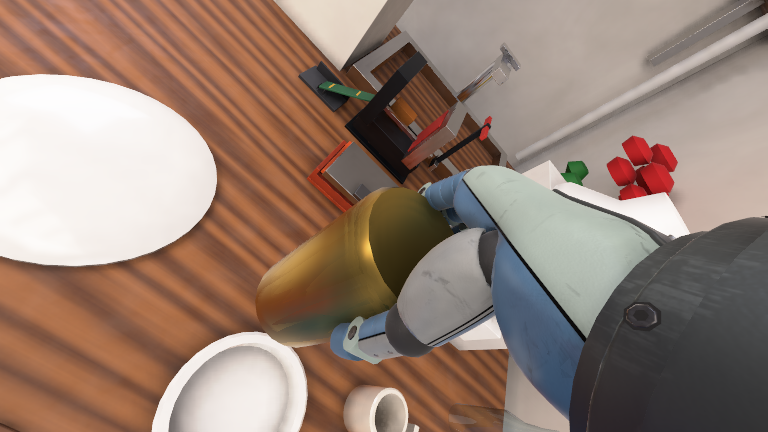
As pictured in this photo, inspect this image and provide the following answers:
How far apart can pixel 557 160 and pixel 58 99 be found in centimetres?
193.5

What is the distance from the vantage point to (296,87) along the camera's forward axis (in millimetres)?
800

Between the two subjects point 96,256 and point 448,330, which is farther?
point 96,256

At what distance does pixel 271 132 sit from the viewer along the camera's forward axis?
2.271 feet

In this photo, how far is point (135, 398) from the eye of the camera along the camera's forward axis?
39.2cm

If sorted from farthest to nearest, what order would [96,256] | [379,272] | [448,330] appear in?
1. [96,256]
2. [379,272]
3. [448,330]

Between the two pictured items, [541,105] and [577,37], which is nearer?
[577,37]

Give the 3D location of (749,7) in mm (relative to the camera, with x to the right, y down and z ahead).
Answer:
(1417, -809, 1081)

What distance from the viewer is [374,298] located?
10.7 cm

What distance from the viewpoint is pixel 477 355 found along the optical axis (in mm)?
847

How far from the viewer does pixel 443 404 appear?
705 millimetres

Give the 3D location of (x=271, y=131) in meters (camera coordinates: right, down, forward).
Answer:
(-0.280, -0.210, 0.693)

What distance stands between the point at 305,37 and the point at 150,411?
1001 mm

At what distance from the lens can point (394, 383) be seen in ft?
2.112

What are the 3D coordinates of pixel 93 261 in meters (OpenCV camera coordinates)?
(-0.427, 0.067, 0.410)

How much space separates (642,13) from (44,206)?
204.3cm

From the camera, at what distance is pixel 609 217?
0.200ft

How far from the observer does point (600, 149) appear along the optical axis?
55.73 inches

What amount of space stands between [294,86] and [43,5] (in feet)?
1.516

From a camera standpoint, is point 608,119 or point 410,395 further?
point 608,119

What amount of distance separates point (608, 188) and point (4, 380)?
1.698m

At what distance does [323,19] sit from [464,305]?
102.7cm

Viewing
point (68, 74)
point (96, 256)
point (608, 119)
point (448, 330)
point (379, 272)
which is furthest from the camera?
point (608, 119)
